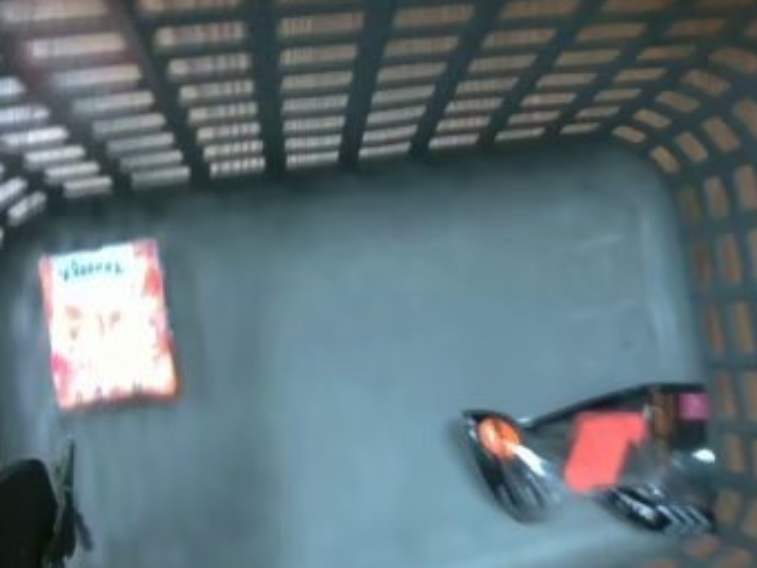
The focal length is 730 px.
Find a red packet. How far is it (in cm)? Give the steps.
Location: (112, 324)
Endpoints: (96, 250), (118, 402)
Span in pixels = sqrt((118 - 96)**2 + (402 - 250)**2) = 154 px
Real span ~ 6.9 cm
Depth = focal length * real span / span in pixels = 730 * 6.9 / 154 = 32.7 cm
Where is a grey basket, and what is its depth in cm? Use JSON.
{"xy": [377, 132], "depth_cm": 33.6}
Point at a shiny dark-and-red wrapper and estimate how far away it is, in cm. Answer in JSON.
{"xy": [588, 459], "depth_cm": 38.6}
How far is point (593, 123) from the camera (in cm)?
38.3
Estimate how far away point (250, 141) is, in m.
0.315
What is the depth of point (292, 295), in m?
0.371
